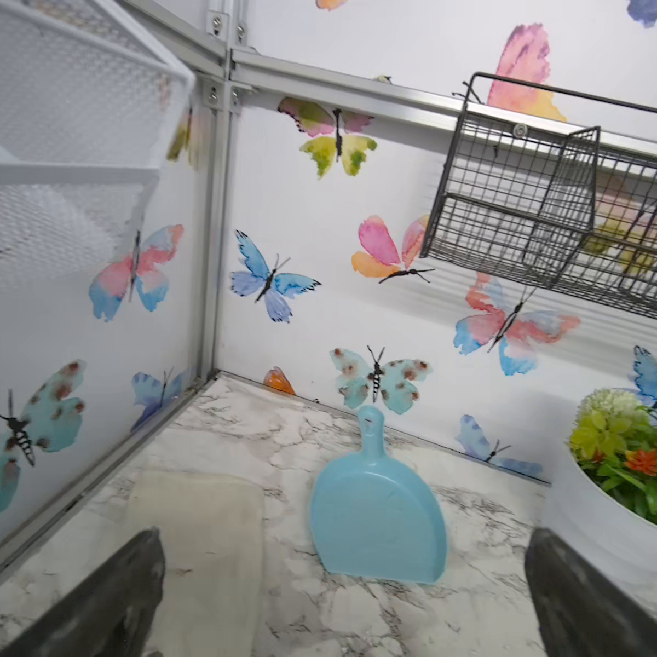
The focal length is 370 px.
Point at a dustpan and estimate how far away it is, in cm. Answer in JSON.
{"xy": [375, 529], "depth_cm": 38.1}
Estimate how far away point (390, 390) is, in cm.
55.8
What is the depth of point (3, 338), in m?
0.310
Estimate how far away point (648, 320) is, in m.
0.448
